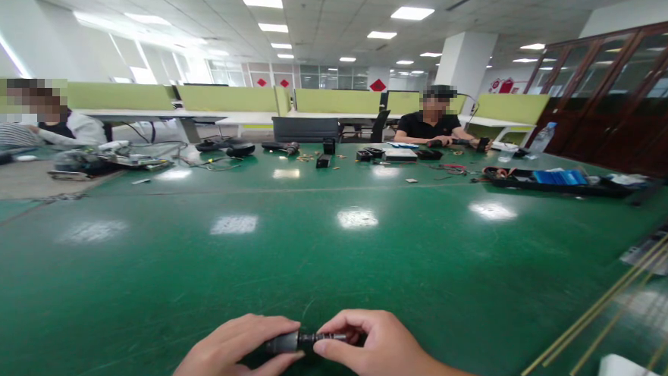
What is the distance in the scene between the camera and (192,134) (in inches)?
166.38

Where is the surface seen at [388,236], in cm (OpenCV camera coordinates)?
(12.6, 14.7, 51.8)

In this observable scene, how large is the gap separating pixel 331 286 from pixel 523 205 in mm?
667

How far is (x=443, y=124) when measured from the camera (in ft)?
5.53

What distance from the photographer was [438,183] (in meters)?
0.85

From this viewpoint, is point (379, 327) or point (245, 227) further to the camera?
point (245, 227)

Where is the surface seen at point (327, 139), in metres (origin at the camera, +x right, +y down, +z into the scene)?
(-0.029, -0.308, 1.183)

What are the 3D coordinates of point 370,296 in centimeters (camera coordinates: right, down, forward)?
(5.8, 22.9, 34.9)

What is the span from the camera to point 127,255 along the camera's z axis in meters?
0.46

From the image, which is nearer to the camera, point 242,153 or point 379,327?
point 379,327

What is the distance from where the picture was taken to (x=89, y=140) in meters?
1.73

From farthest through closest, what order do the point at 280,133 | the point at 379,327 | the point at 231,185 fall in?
the point at 280,133 > the point at 231,185 > the point at 379,327

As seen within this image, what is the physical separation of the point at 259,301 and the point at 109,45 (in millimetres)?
10587

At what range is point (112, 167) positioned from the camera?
3.134 ft

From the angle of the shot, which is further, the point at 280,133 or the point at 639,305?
the point at 280,133

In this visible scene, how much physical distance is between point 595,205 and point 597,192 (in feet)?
0.45

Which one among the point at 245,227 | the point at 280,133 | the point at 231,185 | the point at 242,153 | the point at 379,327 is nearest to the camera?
the point at 379,327

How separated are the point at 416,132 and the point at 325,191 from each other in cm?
126.7

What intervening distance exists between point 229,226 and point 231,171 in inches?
19.22

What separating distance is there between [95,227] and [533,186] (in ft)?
4.24

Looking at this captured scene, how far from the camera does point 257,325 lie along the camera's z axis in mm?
231

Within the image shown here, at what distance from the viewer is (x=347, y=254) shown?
1.490 feet

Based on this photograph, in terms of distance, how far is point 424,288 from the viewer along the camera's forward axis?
363 mm
